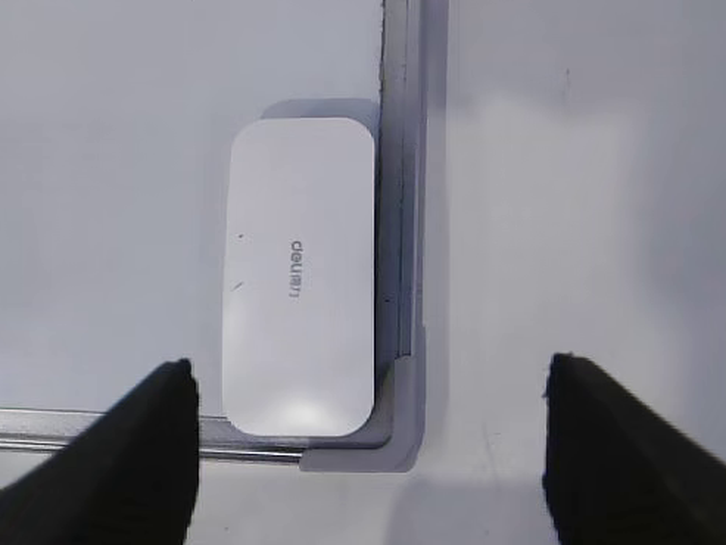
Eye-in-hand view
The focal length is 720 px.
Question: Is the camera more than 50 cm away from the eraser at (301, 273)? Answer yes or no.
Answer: No.

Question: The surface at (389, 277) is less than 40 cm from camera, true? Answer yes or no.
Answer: Yes.

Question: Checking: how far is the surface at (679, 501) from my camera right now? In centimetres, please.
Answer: Roughly 7.8 cm.

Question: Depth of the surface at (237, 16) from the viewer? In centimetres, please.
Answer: Roughly 34.4 cm.

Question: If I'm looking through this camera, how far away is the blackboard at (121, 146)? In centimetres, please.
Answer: Roughly 34.1 cm.

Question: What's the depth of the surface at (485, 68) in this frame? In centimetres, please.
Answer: Roughly 33.5 cm.

